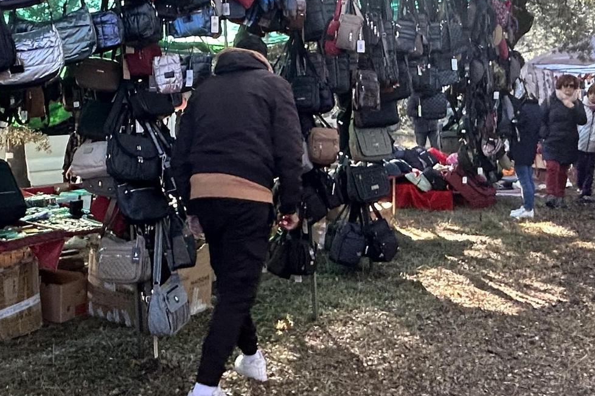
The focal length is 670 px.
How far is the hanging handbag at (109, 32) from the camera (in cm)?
407.8
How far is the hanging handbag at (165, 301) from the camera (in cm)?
396.1
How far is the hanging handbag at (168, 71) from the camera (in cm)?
432.8
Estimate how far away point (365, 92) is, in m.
5.637
